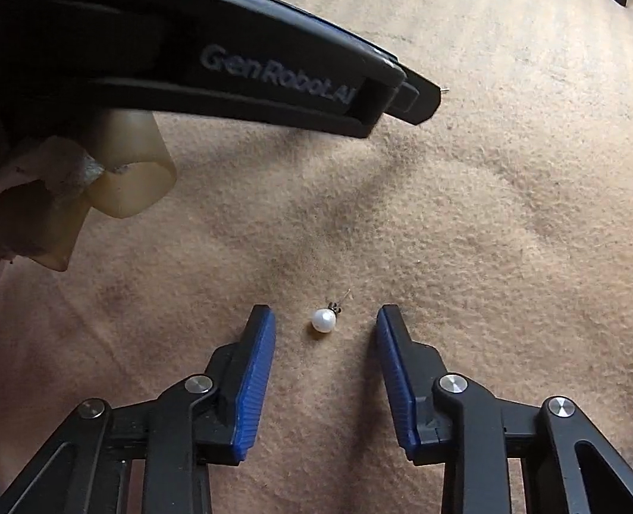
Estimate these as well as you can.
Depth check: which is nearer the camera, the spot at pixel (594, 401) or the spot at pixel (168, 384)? spot at pixel (594, 401)
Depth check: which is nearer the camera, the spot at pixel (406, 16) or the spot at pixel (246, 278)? spot at pixel (246, 278)
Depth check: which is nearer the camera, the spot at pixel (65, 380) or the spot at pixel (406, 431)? spot at pixel (406, 431)
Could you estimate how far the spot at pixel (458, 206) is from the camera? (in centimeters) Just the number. 13.3
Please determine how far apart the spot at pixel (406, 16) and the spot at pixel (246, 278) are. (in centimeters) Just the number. 17.2
